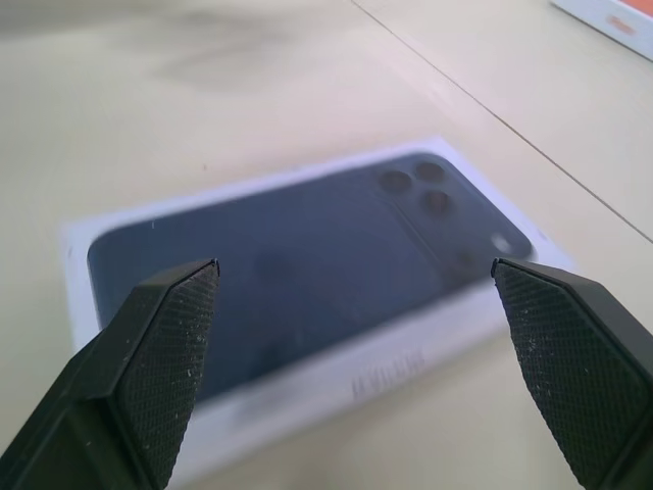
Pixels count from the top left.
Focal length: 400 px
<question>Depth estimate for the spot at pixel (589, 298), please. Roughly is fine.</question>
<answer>3 inches.</answer>
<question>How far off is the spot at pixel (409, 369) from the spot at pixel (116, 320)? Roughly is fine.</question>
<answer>4 inches.</answer>
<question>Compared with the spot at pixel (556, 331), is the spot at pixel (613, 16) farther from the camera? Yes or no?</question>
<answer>Yes.</answer>
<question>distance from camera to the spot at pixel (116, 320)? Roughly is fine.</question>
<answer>3 inches.</answer>
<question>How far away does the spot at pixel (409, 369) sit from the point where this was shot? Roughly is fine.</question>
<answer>5 inches.</answer>
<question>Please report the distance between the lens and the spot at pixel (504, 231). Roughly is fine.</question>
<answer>8 inches.</answer>
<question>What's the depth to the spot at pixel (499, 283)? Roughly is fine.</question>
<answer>4 inches.</answer>
